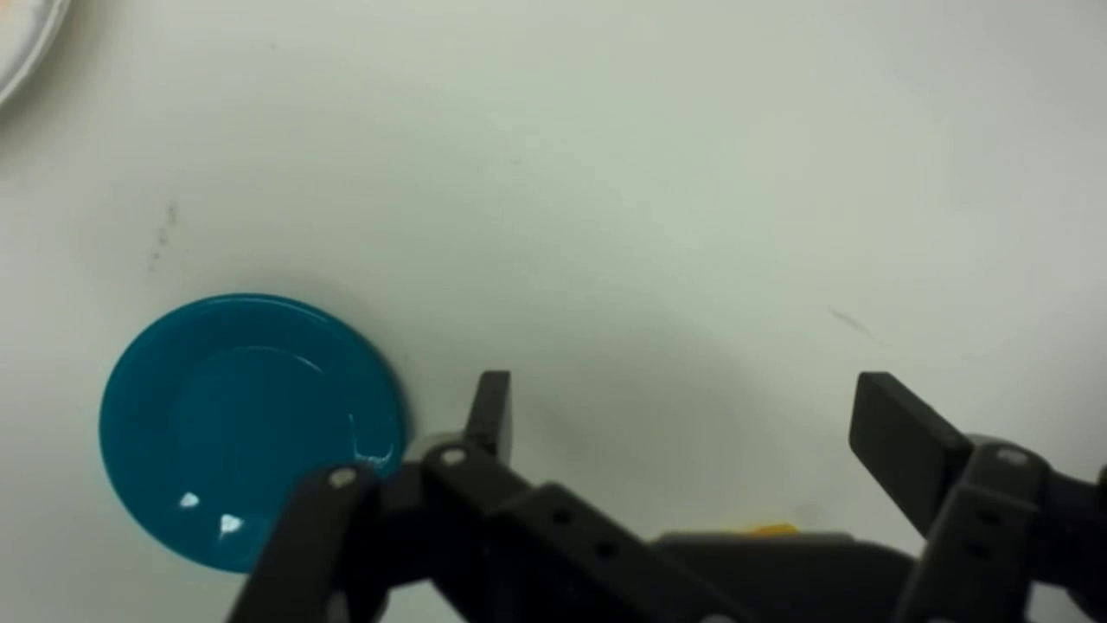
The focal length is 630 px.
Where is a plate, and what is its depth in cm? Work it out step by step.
Location: (252, 394)
Edge pixels: (122, 501), (360, 336)
Size in pixels = √((360 − 122)² + (501 − 336)²) = 290 px
True size ≈ 9.8 cm
Depth = focal length × true size / size in pixels = 630 × 9.8 / 290 = 21.3 cm
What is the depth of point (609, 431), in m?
0.228
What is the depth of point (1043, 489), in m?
0.107
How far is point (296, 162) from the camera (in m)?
0.202
